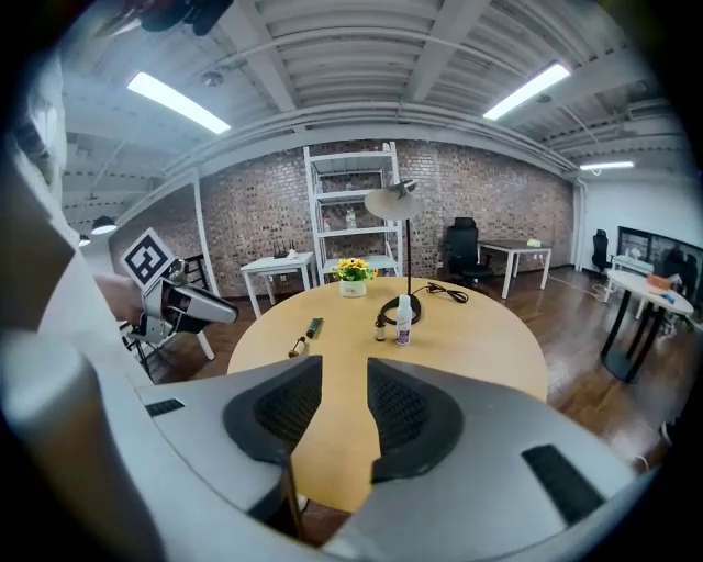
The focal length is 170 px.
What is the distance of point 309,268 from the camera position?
7.892 feet

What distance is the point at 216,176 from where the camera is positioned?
2.169m

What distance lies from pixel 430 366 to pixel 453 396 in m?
0.367

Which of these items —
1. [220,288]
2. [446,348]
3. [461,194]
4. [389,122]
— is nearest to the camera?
[446,348]

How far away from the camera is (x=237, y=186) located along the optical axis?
2.232 metres

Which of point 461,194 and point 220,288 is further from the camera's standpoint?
point 220,288

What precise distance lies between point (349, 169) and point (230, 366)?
2430 millimetres

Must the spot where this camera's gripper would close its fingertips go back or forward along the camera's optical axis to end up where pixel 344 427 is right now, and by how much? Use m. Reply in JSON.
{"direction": "forward", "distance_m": 0.123}

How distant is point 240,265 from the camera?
8.476 ft

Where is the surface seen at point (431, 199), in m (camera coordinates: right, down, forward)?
(1.271, -1.147, 2.256)

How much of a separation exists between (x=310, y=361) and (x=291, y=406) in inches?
1.15

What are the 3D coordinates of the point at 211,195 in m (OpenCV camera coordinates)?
(-2.394, -1.373, 2.256)

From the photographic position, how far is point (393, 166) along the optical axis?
5.276 ft

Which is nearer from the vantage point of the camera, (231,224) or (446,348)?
(446,348)

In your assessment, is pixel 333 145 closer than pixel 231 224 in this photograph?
Yes

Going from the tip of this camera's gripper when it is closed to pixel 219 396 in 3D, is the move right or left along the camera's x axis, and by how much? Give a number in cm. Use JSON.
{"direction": "left", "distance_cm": 4.4}

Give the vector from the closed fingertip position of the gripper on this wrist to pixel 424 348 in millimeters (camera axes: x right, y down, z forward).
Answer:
(213, 147, 294)

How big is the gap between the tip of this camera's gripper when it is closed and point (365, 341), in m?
0.388

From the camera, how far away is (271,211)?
2347mm

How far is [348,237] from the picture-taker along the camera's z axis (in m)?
2.434

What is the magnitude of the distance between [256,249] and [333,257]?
1.286 meters

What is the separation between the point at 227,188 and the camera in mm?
2235

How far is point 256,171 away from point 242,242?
116.8cm

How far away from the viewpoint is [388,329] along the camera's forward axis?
505 millimetres

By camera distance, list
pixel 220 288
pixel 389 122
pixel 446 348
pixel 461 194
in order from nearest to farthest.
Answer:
pixel 446 348
pixel 389 122
pixel 461 194
pixel 220 288

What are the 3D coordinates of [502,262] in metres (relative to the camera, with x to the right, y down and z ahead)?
(2.741, -0.199, 2.308)

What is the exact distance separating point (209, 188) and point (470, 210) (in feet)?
14.738
